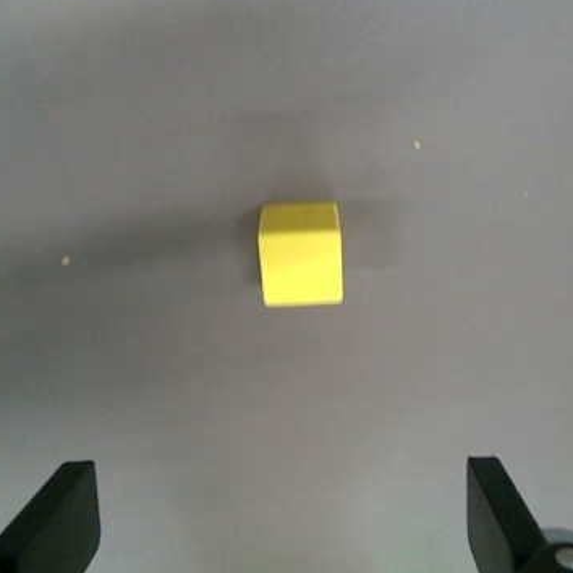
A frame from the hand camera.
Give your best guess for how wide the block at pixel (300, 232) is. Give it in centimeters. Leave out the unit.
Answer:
4.9
